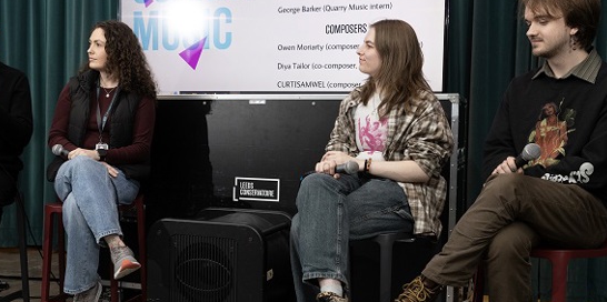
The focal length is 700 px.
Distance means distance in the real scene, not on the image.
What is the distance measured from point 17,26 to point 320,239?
3.03 metres

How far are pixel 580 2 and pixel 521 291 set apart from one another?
87cm

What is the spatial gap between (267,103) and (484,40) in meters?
1.12

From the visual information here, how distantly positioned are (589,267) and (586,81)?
1422 mm

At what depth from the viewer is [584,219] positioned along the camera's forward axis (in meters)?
1.87

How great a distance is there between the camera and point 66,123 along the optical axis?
2764 mm

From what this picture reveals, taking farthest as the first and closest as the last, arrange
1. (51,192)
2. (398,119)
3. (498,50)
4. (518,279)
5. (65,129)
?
1. (51,192)
2. (498,50)
3. (65,129)
4. (398,119)
5. (518,279)

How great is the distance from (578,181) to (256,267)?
100cm

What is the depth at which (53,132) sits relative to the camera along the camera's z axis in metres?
2.75

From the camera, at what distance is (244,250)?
2.28m

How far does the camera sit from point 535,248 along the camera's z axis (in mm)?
1900

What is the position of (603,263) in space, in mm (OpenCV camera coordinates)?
(1329, 502, 3173)

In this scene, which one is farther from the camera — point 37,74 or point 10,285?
point 37,74

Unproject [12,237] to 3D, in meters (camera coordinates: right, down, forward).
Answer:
(-1.78, 0.53, 4.22)

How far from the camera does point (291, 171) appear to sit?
284 centimetres

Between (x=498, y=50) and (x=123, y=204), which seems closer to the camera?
(x=123, y=204)

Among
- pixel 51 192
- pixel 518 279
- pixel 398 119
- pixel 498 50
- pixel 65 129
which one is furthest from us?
pixel 51 192

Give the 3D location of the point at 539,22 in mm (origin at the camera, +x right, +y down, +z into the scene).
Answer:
(698, -380, 2119)

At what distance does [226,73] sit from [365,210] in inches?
67.0

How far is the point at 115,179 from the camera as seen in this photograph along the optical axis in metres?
2.56

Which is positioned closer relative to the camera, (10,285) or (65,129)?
(65,129)

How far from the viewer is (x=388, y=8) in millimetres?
3274

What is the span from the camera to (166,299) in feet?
7.82
